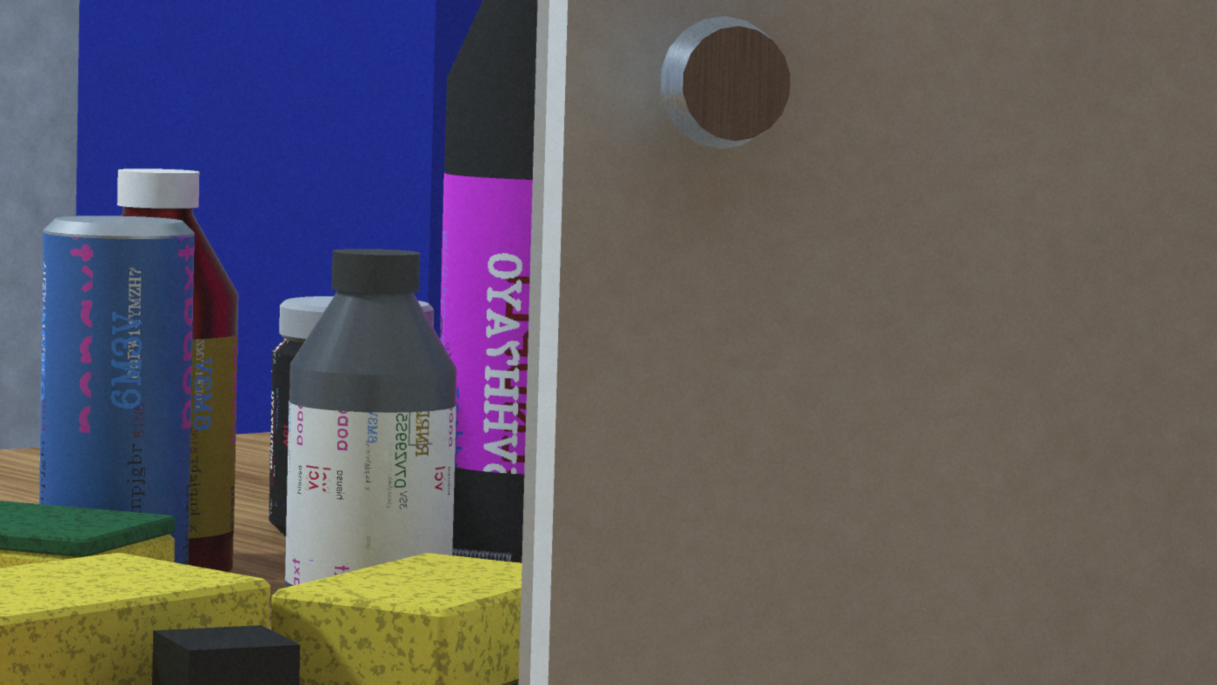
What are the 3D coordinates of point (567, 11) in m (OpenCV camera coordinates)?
(-0.009, -0.071, 0.742)

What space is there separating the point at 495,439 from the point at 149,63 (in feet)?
8.716

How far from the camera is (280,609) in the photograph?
1048 mm

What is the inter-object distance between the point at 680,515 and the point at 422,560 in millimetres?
364

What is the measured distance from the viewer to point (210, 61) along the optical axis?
12.465ft

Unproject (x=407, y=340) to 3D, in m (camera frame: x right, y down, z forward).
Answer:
(-0.068, -0.001, 1.174)

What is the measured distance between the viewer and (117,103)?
3.944m

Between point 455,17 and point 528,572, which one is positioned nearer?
point 528,572

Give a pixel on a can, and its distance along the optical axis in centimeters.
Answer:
(117, 367), 121.3 centimeters

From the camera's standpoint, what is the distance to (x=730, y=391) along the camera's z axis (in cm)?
76.1

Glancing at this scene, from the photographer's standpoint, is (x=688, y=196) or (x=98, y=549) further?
(x=98, y=549)

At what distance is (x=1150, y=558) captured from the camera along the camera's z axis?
0.795 metres

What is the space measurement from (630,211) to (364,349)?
16.84 inches

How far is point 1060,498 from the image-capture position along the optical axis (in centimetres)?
78.7

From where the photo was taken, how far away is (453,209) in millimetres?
1310

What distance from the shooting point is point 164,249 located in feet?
3.992

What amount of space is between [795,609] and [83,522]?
1.517 feet
